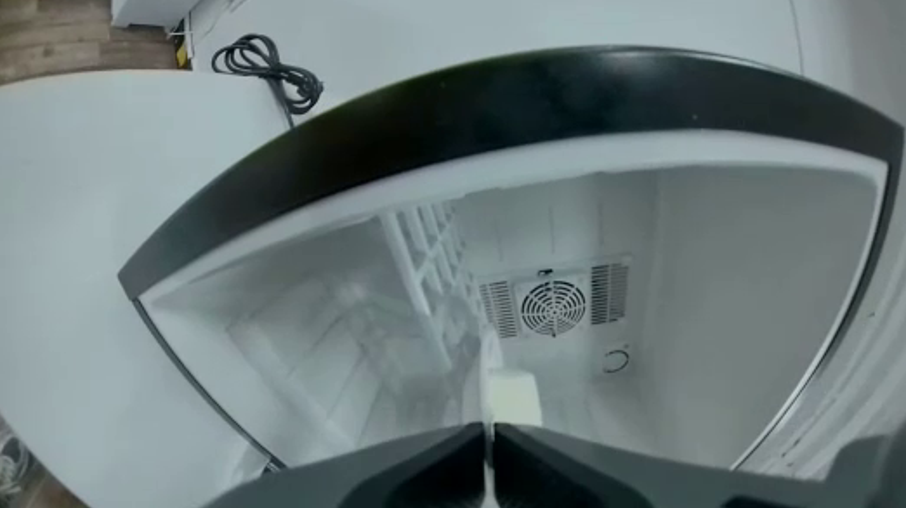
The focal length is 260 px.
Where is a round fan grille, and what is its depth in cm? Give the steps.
Location: (552, 307)
Edge pixels: (521, 308), (585, 308)
Size in pixels = 585 - 521 = 64 px
Physical size ~ 8.1 cm
Distance from the camera = focal length * physical size / size in pixels = 260 * 8.1 / 64 = 32.9 cm
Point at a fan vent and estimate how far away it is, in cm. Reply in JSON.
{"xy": [495, 295], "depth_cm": 31.9}
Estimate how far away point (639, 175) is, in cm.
23.8
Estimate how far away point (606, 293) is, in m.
0.314
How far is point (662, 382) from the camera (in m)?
0.300
